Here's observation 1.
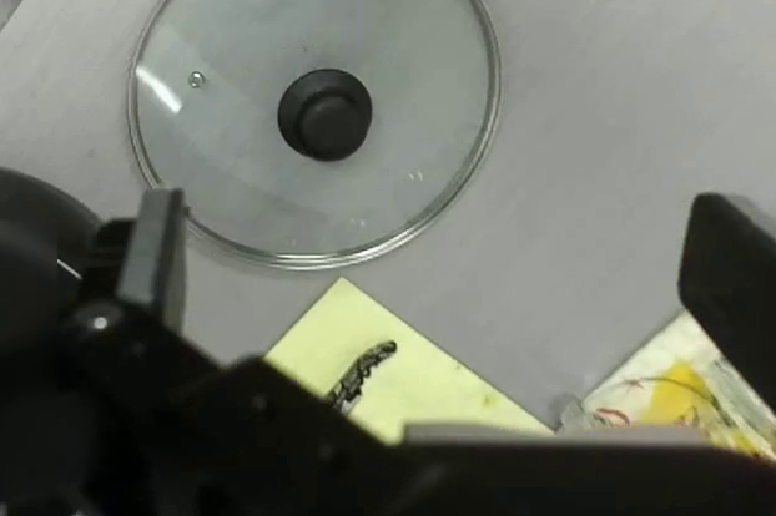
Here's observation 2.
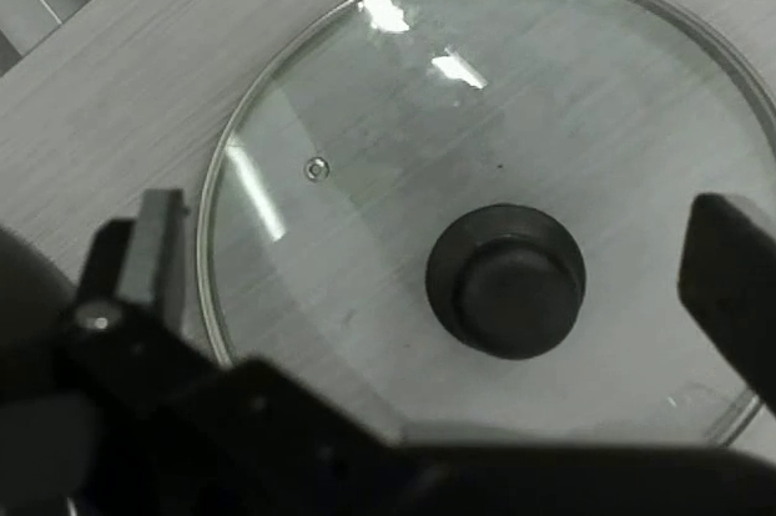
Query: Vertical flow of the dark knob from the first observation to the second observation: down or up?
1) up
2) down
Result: 2
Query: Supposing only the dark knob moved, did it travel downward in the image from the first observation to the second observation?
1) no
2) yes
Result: 2
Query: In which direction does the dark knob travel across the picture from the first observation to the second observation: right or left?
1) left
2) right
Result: 2
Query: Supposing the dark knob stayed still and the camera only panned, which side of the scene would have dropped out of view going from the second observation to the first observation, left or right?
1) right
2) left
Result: 2
